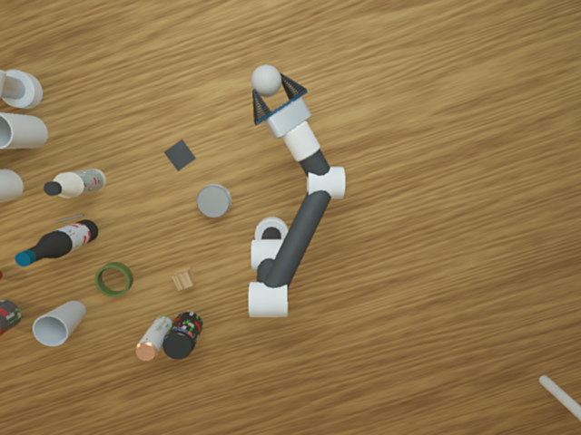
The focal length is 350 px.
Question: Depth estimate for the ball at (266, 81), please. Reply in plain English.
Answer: 62.6 cm from the camera.

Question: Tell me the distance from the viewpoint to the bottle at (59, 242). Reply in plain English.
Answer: Close to 76.2 cm.

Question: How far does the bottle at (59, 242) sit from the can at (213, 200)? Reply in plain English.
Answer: Estimated: 34.6 cm.

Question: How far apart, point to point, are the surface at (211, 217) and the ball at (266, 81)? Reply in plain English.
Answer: I'd say 38.3 cm.

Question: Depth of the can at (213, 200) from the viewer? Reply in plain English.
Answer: 86.6 cm.

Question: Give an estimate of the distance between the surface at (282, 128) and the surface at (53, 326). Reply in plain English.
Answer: 79.9 cm or so.

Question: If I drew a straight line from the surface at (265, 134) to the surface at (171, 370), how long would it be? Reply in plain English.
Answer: Somewhere around 72.2 cm.

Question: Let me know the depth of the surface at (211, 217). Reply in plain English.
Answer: The depth is 87.4 cm.

